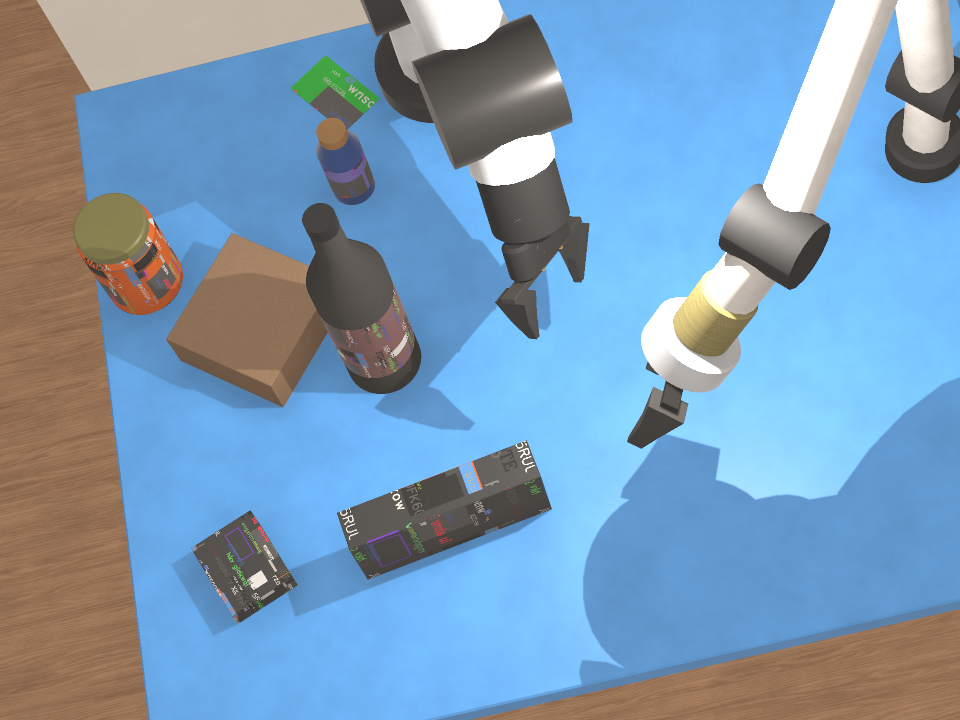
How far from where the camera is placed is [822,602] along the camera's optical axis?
1.876m

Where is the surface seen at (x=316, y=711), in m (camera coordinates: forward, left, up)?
(1.905, 0.153, -0.329)

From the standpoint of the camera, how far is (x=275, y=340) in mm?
2011

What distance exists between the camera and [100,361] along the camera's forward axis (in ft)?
10.177

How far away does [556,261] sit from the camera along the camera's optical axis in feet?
6.766

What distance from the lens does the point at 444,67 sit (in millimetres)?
1688

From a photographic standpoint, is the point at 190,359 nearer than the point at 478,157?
No

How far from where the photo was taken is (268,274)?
204.3 cm

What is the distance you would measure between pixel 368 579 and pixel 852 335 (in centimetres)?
52.6

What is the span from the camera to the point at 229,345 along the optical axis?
2.016 meters

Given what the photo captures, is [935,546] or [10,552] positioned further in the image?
[10,552]

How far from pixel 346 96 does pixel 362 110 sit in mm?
26

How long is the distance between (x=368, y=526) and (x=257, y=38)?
72.1 cm

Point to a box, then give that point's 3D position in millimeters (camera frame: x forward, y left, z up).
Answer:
(251, 321), at (2024, 227, 38)

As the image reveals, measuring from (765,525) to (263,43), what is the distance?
86.1 centimetres

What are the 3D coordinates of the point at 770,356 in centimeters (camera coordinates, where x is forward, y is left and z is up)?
(198.5, -28.4, 0.3)

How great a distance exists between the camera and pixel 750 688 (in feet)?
9.012
